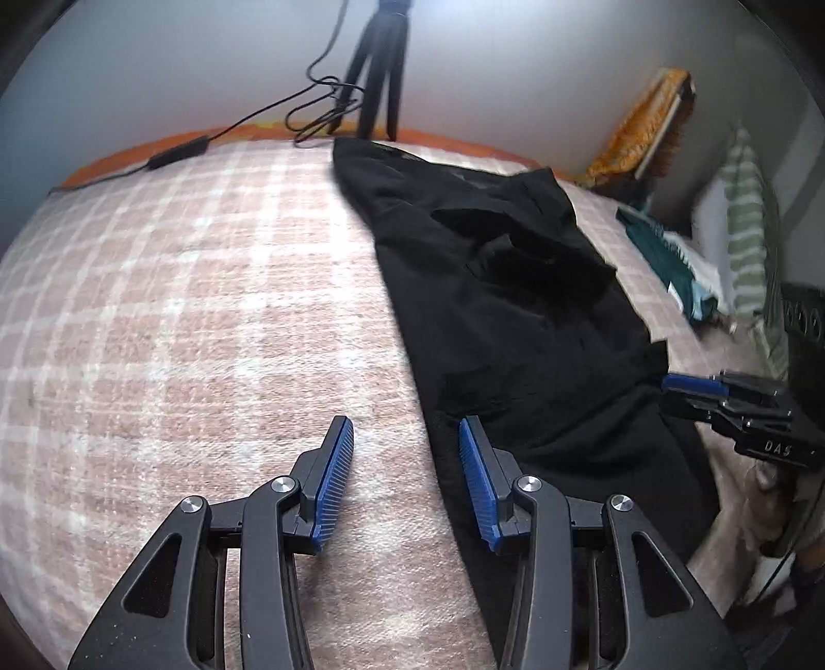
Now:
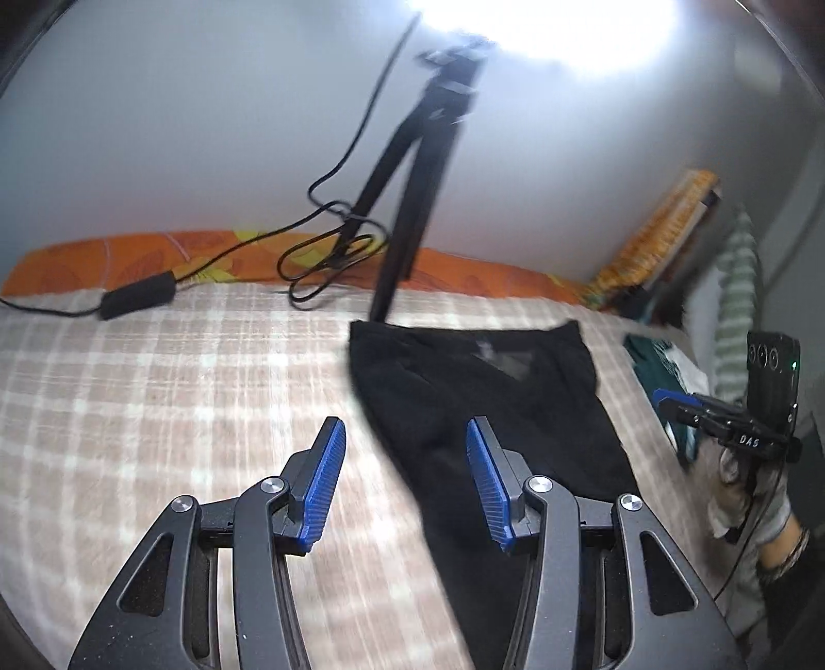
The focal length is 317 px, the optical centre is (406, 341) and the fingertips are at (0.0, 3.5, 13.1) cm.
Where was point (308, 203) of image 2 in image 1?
[307, 80]
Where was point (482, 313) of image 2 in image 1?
[460, 160]
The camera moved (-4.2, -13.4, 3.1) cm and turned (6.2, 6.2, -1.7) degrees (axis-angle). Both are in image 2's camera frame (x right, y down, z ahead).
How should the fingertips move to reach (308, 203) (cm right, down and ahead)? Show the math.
In image 1: (307, 80)
Lens distortion: too large to triangulate
Depth by eye: about 25.9 cm
Right of the camera: about -9.0 cm
Down from the camera: about -12.6 cm
From the fingertips = (right, down, depth) - fingertips = (-9.0, -12.6, 25.9) - (0.0, 3.5, 13.1) = (-9.0, -16.1, 12.8) cm
Between the fingers? no
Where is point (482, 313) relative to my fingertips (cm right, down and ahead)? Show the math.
In image 1: (460, 160)
Lens distortion: too large to triangulate
Depth by eye: about 29.3 cm
Right of the camera: about 7.2 cm
Down from the camera: about -2.7 cm
From the fingertips = (right, down, depth) - fingertips = (7.2, -2.7, 29.3) - (0.0, 3.5, 13.1) = (7.2, -6.2, 16.2) cm
Between the fingers? no
